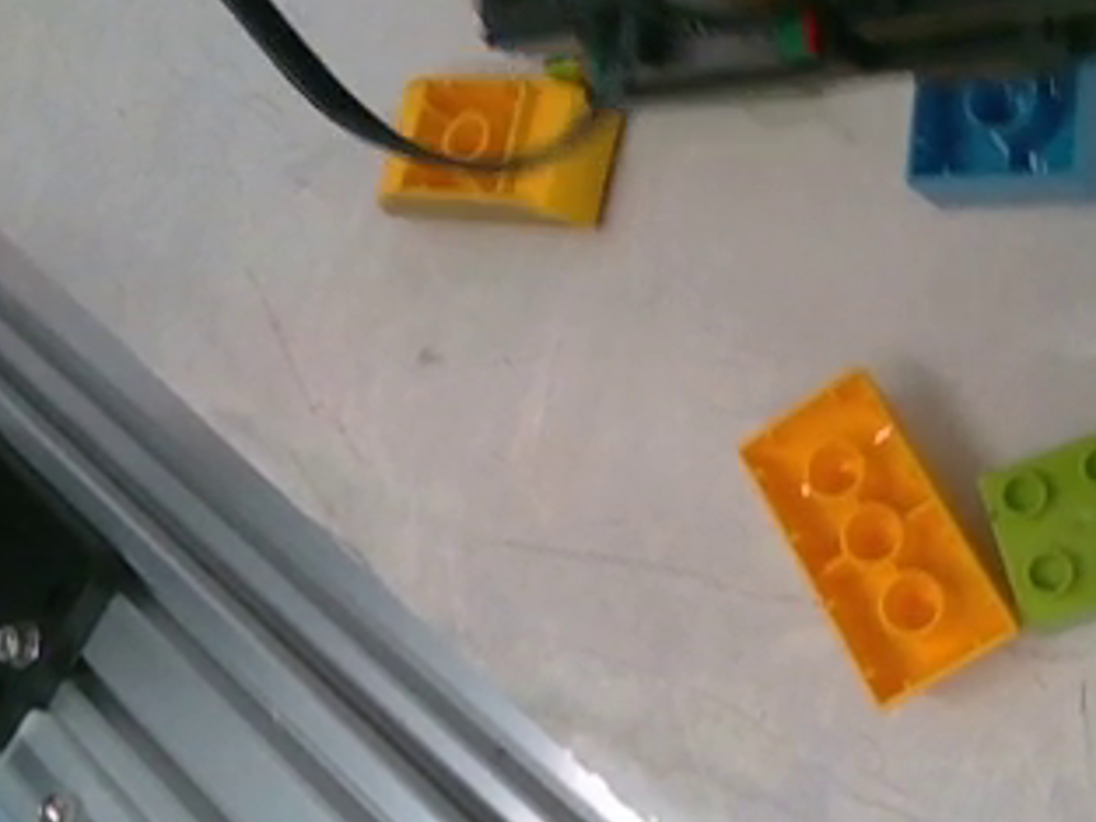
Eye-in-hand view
[request] If we want the orange brick at (877,536) and the small green brick at (1087,526) less likely to touch, which way should the small green brick at (1087,526) be nudged sideways in the picture, left or right?
[reply] right
[request] If image x increased to the left instead, would the x of the orange brick at (877,536) minus the x of the small green brick at (1087,526) be positive or negative?
[reply] positive
